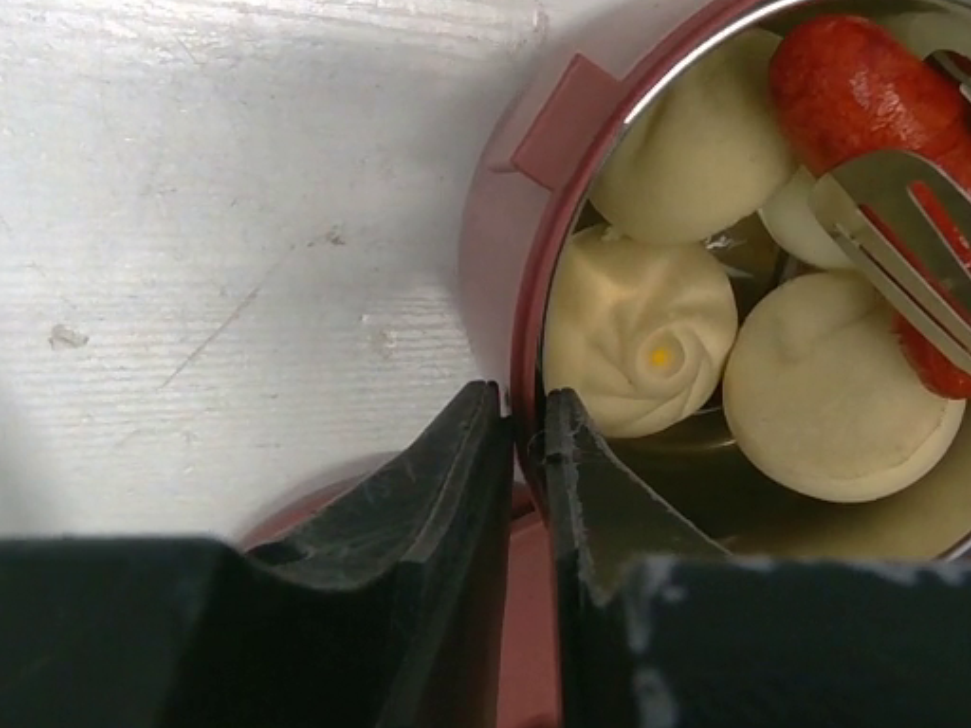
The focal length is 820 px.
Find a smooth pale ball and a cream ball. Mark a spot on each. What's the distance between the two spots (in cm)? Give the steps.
Smooth pale ball: pixel (844, 429), depth ≈ 18.6 cm
Cream ball: pixel (643, 298), depth ≈ 19.4 cm
Difference across the image ≈ 5.4 cm
Depth difference = 19.4 - 18.6 = 0.8 cm
Total distance = sqrt(difference across the image^2 + depth difference^2) = sqrt(5.4^2 + 0.8^2) = 5.5 cm
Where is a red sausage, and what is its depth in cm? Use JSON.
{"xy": [861, 99], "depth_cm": 14.3}
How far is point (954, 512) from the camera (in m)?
0.18
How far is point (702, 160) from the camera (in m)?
0.17
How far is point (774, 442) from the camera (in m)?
0.19
